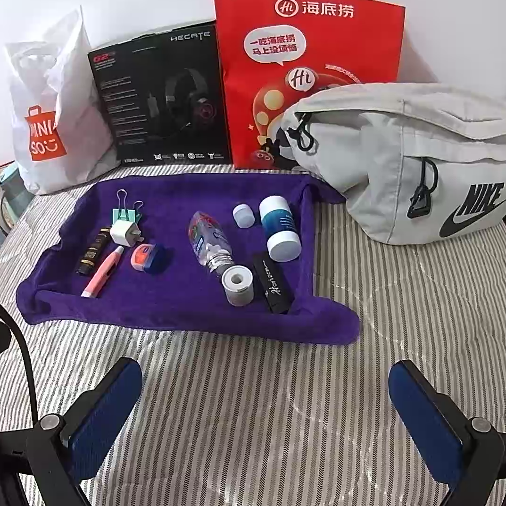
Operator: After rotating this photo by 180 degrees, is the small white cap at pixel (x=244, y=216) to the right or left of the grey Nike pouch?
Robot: Right
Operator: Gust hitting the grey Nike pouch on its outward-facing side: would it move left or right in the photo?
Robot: Left
